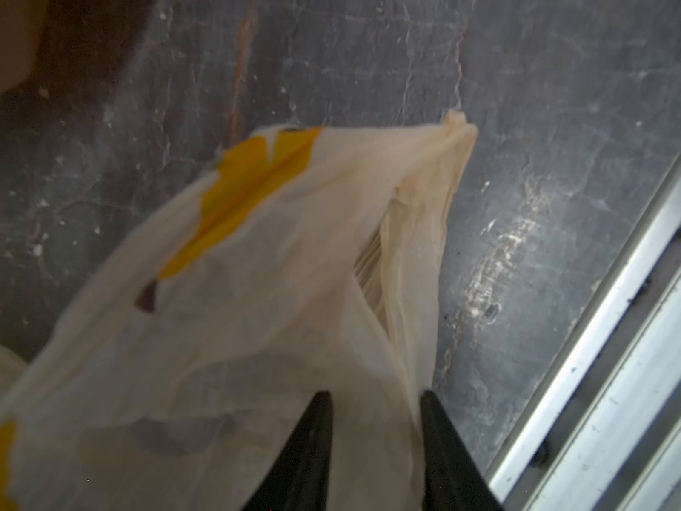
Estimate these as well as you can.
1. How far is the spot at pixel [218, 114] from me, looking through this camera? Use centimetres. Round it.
12
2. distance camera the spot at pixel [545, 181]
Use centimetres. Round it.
10
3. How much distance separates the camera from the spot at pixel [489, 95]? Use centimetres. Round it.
10
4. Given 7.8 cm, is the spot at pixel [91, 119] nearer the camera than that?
No
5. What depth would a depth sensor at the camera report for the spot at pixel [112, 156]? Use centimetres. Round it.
13
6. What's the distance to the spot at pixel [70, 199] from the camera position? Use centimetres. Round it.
14
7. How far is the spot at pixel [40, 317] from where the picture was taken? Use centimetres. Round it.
15
